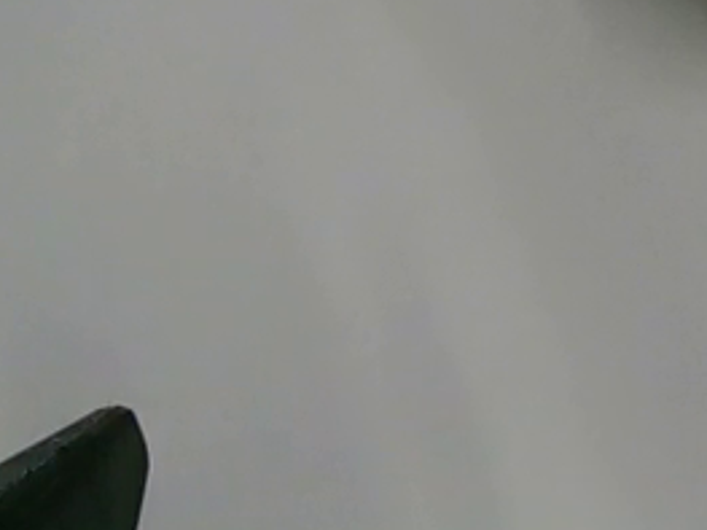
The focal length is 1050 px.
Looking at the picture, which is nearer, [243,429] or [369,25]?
[243,429]

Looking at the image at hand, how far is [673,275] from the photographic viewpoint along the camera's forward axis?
455 mm

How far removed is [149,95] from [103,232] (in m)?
0.063

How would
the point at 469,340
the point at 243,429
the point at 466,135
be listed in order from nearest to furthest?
the point at 243,429, the point at 469,340, the point at 466,135

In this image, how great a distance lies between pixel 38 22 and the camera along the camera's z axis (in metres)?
0.421

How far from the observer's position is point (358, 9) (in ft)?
1.539

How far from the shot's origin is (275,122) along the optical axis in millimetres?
431

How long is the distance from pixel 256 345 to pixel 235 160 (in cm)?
7.8

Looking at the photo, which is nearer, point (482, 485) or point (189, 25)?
point (482, 485)

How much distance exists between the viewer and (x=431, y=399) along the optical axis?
1.301 ft

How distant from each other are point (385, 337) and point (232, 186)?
3.26 inches

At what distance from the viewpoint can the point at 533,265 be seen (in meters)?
0.436

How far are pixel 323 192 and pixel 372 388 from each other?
0.272 ft

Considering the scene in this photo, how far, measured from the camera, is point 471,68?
1.551ft

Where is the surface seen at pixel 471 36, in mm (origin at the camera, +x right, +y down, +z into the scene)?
(55, -104, 482)

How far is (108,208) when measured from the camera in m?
0.395

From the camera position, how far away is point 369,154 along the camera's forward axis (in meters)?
0.438

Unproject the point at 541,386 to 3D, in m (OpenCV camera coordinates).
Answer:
(0.075, 0.048, 0.413)

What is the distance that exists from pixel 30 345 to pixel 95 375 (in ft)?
0.076

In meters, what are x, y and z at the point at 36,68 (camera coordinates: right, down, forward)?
(-0.118, -0.073, 0.412)

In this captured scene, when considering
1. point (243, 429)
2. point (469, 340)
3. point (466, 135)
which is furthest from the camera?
point (466, 135)

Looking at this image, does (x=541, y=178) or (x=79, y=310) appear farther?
(x=541, y=178)
